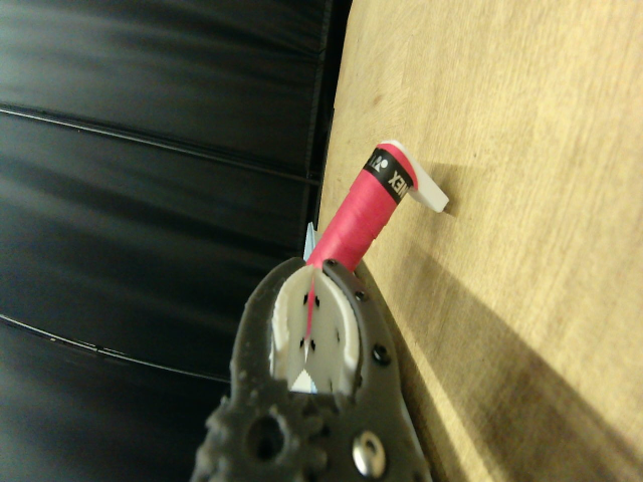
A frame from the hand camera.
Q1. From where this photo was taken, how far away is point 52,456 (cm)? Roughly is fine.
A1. about 63 centimeters

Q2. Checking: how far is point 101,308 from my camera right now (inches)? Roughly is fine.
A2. about 27 inches

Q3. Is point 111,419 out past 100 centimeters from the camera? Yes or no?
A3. no

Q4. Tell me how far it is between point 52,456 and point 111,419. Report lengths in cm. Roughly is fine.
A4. about 15 centimeters

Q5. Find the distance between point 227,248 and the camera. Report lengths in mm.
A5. about 733 millimeters

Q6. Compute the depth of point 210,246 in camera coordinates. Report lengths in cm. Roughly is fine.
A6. about 73 centimeters

